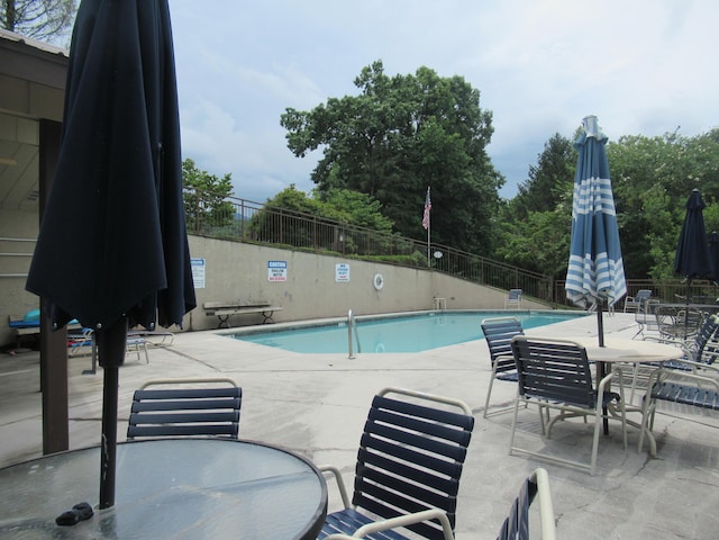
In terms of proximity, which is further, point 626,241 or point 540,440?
point 626,241

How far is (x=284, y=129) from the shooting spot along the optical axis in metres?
27.3

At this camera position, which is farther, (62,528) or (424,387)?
(424,387)

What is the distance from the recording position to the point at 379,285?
661 inches

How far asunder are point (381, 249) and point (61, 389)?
1503cm

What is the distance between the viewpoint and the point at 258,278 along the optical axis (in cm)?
1289

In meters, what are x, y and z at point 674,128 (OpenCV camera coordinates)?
(13.20, -5.91, 18.67)

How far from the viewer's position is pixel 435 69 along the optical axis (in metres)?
27.0

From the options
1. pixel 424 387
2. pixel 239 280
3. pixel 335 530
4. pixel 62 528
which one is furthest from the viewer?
pixel 239 280

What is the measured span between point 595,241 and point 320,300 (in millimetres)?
11655

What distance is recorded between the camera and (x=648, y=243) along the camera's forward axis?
1873 centimetres

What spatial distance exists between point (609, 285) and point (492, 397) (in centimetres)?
168

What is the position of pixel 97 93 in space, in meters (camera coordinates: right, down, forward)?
(-0.75, -0.50, 1.27)

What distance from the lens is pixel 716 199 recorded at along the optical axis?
17.2 metres

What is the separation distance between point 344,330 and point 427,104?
60.2 feet

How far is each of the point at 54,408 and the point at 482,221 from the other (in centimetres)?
2594

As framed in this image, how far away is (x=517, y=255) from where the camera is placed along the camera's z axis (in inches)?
856

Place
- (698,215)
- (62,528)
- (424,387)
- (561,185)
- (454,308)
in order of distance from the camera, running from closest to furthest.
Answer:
(62,528) < (424,387) < (698,215) < (454,308) < (561,185)

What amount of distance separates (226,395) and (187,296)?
29.4 inches

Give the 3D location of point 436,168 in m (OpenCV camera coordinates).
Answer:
(4.39, -5.80, 25.44)

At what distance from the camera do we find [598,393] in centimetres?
287

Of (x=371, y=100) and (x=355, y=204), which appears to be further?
(x=371, y=100)

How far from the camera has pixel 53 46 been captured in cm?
268
